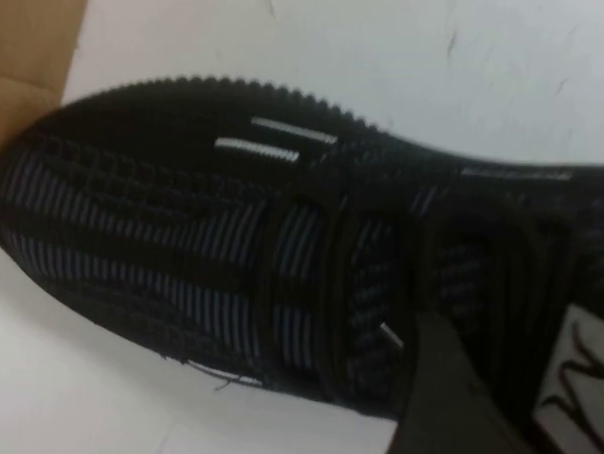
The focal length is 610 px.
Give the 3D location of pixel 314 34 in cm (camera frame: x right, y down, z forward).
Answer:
(0.4, -6.5, 20.7)

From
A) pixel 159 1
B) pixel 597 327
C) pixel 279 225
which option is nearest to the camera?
pixel 597 327

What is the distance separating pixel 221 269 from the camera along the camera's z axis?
152 mm

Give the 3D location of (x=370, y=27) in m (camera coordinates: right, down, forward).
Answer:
(0.023, -0.067, 0.206)

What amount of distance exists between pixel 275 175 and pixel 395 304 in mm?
46

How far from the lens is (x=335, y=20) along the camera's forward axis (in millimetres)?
206

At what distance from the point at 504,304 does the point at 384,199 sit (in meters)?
0.036

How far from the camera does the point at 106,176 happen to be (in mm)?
167

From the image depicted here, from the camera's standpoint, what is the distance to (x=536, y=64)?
0.675 feet

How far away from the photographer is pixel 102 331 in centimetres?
21.8

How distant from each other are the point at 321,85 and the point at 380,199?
0.077 m

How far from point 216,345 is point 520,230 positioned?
0.080 metres

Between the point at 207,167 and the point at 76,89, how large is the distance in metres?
0.078

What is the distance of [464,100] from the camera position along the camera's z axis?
0.680 feet

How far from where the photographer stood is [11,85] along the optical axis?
18.0 cm

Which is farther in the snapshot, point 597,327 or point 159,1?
point 159,1

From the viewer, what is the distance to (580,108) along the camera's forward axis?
207 mm

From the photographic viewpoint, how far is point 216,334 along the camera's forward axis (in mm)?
157

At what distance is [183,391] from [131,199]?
0.088 m

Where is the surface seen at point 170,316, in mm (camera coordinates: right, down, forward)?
(-35, 24, 163)

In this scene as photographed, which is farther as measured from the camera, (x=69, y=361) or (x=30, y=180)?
(x=69, y=361)

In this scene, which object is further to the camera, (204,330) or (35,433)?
(35,433)

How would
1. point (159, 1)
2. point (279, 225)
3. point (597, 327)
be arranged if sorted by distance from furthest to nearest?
point (159, 1) → point (279, 225) → point (597, 327)
